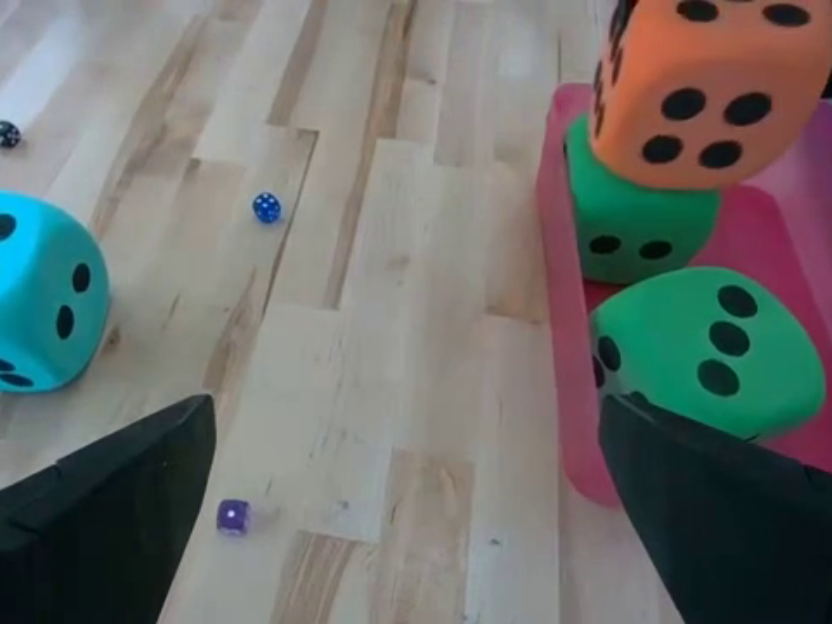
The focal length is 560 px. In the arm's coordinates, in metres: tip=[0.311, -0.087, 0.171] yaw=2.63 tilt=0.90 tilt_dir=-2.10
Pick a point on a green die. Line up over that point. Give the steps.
Green die: at (704, 345)
Where the gripper would land: (373, 561)
Offset right in the image: about 0.138 m
Offset up in the image: about 0.073 m
Image right, in the arm's axes = (cos(yaw), sin(yaw)) = (cos(2.63), sin(2.63)) = (-0.872, 0.490)
Image up, in the arm's axes = (-sin(yaw), cos(yaw)) = (-0.490, -0.872)
Move = offset right * image right + offset up * image up = 0.138 * (-0.872, 0.490) + 0.073 * (-0.490, -0.872) = (-0.156, 0.004) m
Goal = tip + move = (0.311, -0.087) + (-0.156, 0.004) = (0.155, -0.083) m
Length of the move = sqrt((-0.156)^2 + 0.004^2) = 0.156 m
Lined up to begin with (within 0.02 m)? 0.156 >= 0.02, so no
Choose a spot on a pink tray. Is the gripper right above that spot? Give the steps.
Pink tray: at (812, 234)
Where the gripper would land: (373, 561)
Offset right in the image: about 0.288 m
Offset up in the image: about 0.195 m
Image right, in the arm's axes = (cos(yaw), sin(yaw)) = (cos(2.63), sin(2.63)) = (-0.872, 0.490)
Image up, in the arm's axes = (-sin(yaw), cos(yaw)) = (-0.490, -0.872)
Move = offset right * image right + offset up * image up = 0.288 * (-0.872, 0.490) + 0.195 * (-0.490, -0.872) = (-0.347, -0.029) m
Goal = tip + move = (0.311, -0.087) + (-0.347, -0.029) = (-0.036, -0.116) m
Length of the move = sqrt((-0.347)^2 + (-0.029)^2) = 0.348 m
Lined up (within 0.02 m)? 0.348 >= 0.02, so no
